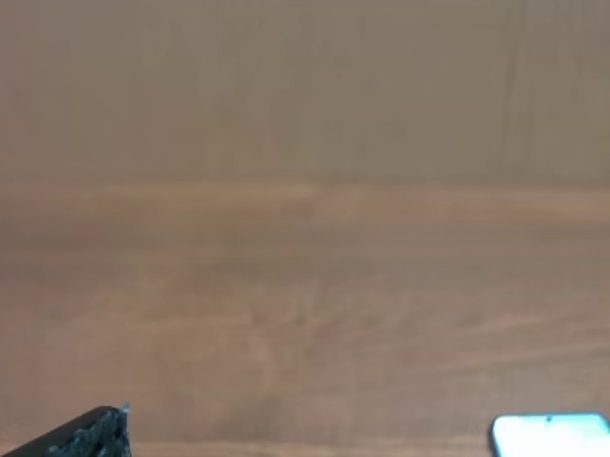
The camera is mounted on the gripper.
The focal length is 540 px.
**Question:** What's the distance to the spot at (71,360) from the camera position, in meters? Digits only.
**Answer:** 0.41

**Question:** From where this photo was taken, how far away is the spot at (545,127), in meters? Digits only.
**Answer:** 0.59

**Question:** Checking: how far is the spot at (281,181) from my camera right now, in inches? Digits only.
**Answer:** 26

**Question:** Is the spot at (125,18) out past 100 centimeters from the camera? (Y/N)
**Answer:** N

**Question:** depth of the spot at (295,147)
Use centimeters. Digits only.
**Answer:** 64

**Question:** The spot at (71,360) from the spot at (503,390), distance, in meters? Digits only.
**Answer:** 0.31

